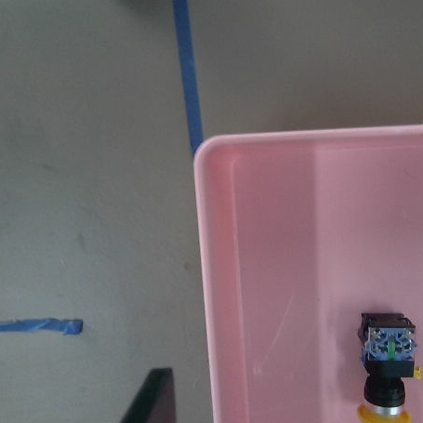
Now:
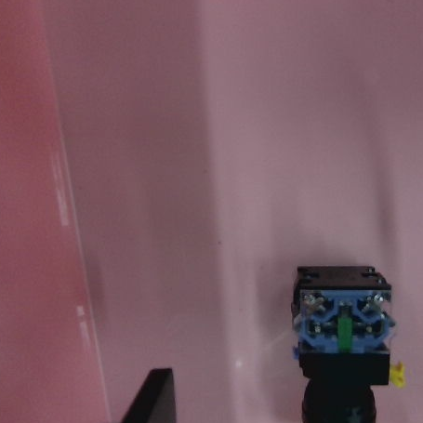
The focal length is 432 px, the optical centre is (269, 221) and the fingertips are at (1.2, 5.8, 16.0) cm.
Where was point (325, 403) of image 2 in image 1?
[379, 386]
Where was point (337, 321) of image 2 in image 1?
[387, 343]
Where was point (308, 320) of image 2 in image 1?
[372, 343]
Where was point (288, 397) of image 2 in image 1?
[352, 386]
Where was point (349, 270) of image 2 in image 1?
[390, 315]
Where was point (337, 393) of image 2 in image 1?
[386, 381]
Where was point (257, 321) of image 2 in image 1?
[337, 342]
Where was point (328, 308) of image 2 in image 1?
[382, 337]
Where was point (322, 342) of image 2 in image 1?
[379, 354]
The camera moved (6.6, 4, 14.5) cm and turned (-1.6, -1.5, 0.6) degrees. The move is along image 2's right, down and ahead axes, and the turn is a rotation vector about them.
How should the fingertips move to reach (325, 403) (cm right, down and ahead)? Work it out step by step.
Same point in image 1: (379, 386)
Lens distortion: small
Without the rotation = (379, 386) rotated by (1.6, 1.5, -0.6) degrees = (392, 372)
Shift in x = 392 - 325 = 67 px
Pixels from centre = 392 - 269 = 123 px
Depth = (focal length * move right - pixels from centre * move ahead) / shift = (432 * 6.6 - 123 * 14.5) / 67 = (2851.2 - 1783.5) / 67 = 1067.7 / 67 = 15.9 cm
Right of the camera = (x - centre x) * depth / focal length = (325 - 269) * 15.9 / 432 = 2.1 cm
Down from the camera = (y - centre y) * depth / focal length = (403 - 221) * 15.9 / 432 = 6.7 cm
Offset = (right, down, depth) - fingertips = (2.1, 6.7, 15.9) - (1.2, 5.8, 16.0) = (0.9, 0.9, -0.1) cm
Between the fingers? yes
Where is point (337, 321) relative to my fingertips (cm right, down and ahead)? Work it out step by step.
Same point in image 1: (387, 343)
Lens distortion: small
Without the rotation = (387, 343) rotated by (1.6, 1.5, -0.6) degrees = (400, 330)
Shift in x = 400 - 337 = 63 px
Pixels from centre = 400 - 269 = 131 px
Depth = (focal length * move right - pixels from centre * move ahead) / shift = (432 * 6.6 - 131 * 14.5) / 63 = (2851.2 - 1899.5) / 63 = 951.7 / 63 = 15.1 cm
Right of the camera = (x - centre x) * depth / focal length = (337 - 269) * 15.1 / 432 = 2.4 cm
Down from the camera = (y - centre y) * depth / focal length = (321 - 221) * 15.1 / 432 = 3.5 cm
Offset = (right, down, depth) - fingertips = (2.4, 3.5, 15.1) - (1.2, 5.8, 16.0) = (1.2, -2.3, -0.9) cm
Between the fingers? no
